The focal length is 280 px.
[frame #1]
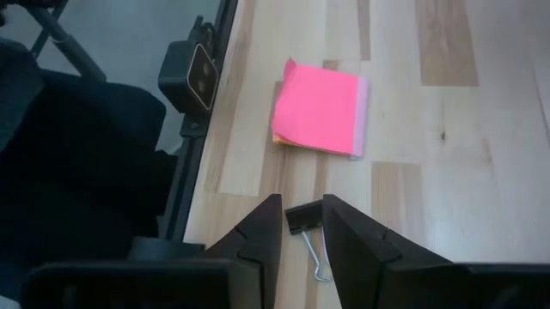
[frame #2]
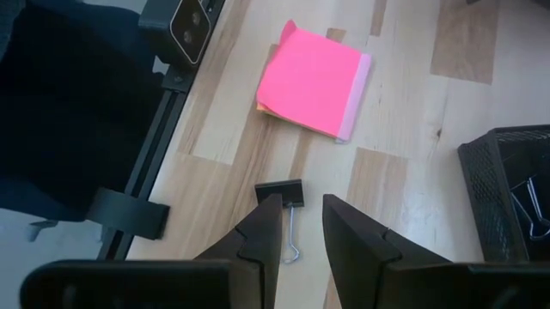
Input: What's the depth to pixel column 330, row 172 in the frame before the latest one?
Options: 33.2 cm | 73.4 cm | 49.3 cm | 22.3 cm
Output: 22.3 cm
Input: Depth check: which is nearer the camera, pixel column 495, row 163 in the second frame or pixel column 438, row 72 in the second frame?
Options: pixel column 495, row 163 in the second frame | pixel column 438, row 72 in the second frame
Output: pixel column 495, row 163 in the second frame
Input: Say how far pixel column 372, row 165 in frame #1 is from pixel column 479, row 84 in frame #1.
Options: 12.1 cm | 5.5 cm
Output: 12.1 cm
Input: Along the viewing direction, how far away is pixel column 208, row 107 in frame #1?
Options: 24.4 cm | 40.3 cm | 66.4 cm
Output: 24.4 cm
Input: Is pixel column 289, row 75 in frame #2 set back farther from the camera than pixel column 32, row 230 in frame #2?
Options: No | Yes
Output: No
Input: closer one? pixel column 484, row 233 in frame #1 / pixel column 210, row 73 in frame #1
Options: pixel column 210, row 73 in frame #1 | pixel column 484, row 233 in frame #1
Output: pixel column 484, row 233 in frame #1
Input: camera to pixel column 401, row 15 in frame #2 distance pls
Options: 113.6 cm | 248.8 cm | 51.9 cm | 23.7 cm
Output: 23.7 cm
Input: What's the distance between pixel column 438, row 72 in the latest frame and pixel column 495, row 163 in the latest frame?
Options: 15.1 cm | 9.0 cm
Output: 9.0 cm
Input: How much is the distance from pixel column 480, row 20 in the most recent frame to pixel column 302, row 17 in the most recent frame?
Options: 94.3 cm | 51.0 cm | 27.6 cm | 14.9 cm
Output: 14.9 cm
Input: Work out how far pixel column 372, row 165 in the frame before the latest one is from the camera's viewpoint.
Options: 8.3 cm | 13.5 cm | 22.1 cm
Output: 22.1 cm
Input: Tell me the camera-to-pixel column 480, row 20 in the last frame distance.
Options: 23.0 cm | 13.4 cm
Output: 23.0 cm
